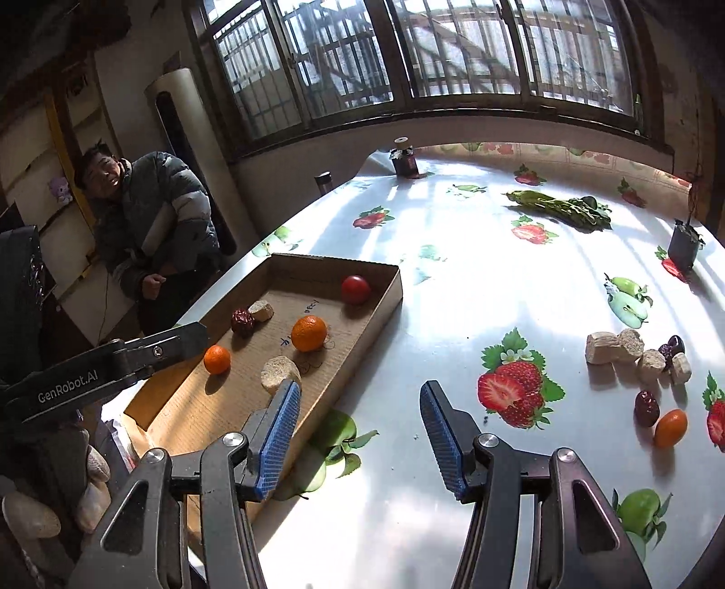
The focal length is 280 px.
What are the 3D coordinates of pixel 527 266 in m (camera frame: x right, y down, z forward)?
(0.200, -0.056, 0.282)

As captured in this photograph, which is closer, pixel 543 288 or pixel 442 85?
pixel 543 288

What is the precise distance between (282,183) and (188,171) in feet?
3.041

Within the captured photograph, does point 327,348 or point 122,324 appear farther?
point 122,324

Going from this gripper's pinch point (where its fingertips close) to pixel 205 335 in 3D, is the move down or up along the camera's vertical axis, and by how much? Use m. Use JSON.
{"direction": "up", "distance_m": 0.024}

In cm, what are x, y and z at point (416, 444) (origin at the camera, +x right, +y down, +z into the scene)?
(4.1, 9.4, 18.0)

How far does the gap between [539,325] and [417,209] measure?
309 millimetres

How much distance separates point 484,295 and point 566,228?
21.9cm

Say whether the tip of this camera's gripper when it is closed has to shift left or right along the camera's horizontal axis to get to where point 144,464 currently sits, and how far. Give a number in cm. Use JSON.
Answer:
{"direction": "left", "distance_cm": 6.6}

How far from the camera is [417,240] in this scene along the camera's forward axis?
376 mm

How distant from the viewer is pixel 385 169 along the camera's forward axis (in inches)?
25.30

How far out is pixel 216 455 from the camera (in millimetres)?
66

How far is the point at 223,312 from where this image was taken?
330mm

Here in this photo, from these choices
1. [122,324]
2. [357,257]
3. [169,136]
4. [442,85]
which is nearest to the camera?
[357,257]

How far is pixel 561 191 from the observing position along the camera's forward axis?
40.8 centimetres

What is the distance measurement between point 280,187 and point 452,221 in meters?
1.625

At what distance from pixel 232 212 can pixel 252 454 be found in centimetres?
200.5

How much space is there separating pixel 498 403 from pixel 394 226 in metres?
0.317

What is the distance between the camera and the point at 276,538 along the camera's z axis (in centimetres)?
14.5

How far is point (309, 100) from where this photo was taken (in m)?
1.319

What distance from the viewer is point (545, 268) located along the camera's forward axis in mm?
271

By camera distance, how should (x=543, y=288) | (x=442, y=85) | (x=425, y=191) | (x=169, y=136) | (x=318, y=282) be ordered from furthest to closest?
1. (x=169, y=136)
2. (x=442, y=85)
3. (x=425, y=191)
4. (x=318, y=282)
5. (x=543, y=288)

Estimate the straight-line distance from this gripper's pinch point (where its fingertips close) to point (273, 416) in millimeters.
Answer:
49

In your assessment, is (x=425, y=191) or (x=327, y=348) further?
(x=425, y=191)

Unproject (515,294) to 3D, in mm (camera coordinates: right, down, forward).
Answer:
(164, -19, 256)

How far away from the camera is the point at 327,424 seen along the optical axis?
0.689 ft

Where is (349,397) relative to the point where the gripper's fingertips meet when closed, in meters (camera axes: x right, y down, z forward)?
(-0.008, 0.033, 0.095)
